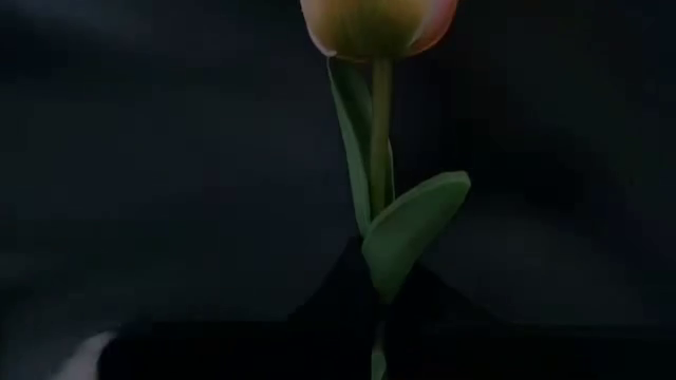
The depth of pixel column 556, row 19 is 0.12 m.
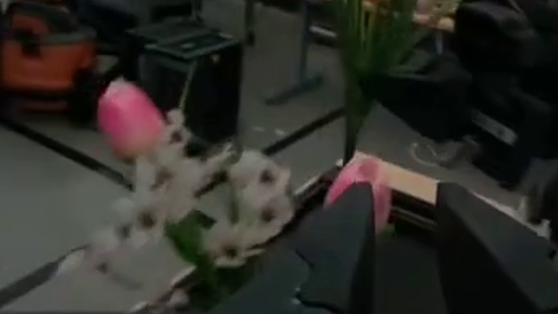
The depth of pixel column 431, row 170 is 2.93 m.
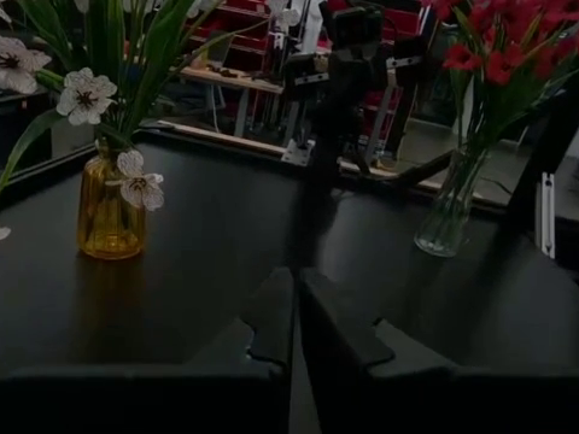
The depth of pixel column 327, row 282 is 0.10 m.
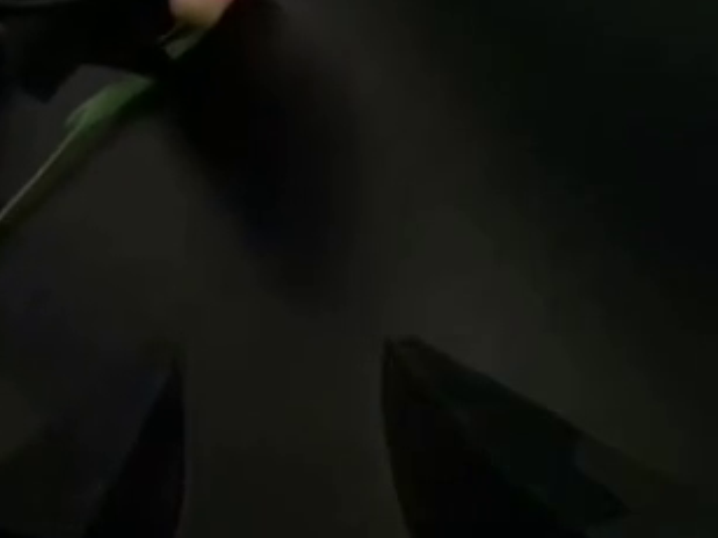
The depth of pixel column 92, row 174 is 0.41 m.
